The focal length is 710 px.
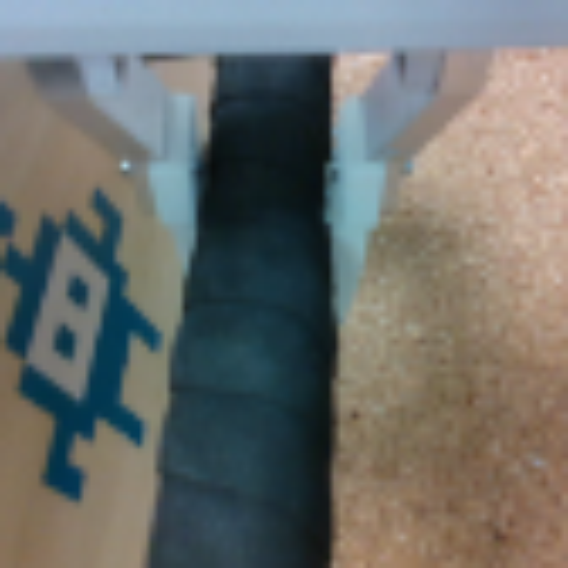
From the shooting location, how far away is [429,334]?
0.927 ft

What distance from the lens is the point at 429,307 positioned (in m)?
0.289

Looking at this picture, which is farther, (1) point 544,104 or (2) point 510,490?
(1) point 544,104

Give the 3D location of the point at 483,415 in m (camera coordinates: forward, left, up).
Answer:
(0.258, -0.070, -0.047)

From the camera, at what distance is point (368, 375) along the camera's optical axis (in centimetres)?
28.1

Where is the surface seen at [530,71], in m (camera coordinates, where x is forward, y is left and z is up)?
(0.338, -0.113, 0.101)

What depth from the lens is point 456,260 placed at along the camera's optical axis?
11.67 inches

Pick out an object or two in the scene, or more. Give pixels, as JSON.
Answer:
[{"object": "dark band", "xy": [253, 375]}]

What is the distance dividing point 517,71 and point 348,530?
0.741ft

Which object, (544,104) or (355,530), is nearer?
(355,530)

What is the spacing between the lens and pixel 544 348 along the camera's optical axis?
0.264 meters

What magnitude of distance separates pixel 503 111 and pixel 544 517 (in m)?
0.185

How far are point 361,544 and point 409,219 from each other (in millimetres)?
139

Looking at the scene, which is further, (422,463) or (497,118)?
(497,118)

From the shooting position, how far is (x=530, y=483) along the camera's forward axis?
0.786ft

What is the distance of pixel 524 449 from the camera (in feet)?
0.809

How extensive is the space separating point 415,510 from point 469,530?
19mm

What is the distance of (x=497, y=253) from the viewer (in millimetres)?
292
